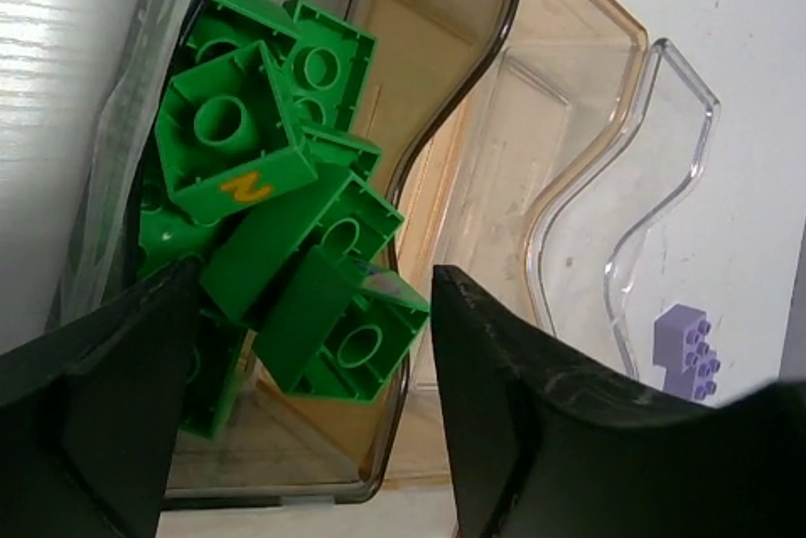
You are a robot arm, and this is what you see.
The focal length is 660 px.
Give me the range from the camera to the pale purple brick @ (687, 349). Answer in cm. 42.0 cm
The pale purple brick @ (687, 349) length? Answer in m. 0.043 m
